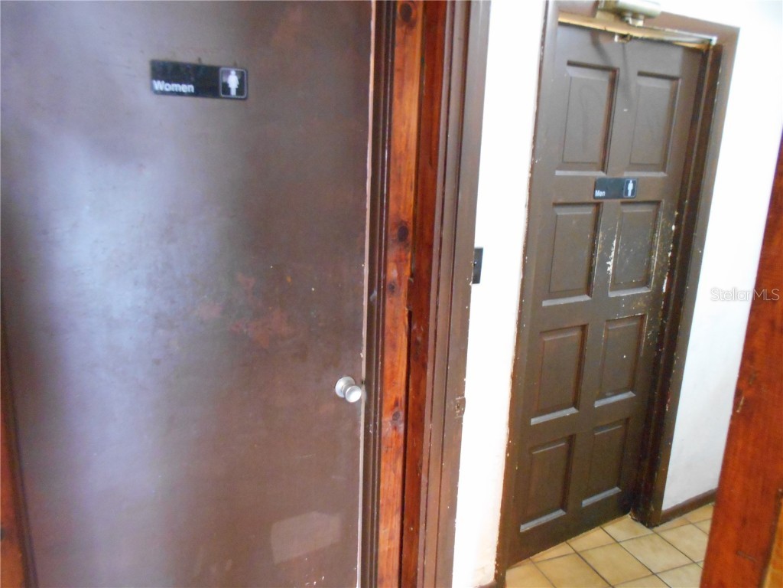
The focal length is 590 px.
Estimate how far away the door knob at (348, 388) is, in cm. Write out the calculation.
Edges: (336, 382), (362, 396)
True size ~ 9.1 cm
Size in pixels = sqrt((362 - 336)**2 + (396 - 382)**2) = 30 px
Depth = focal length * true size / size in pixels = 590 * 9.1 / 30 = 179.0 cm
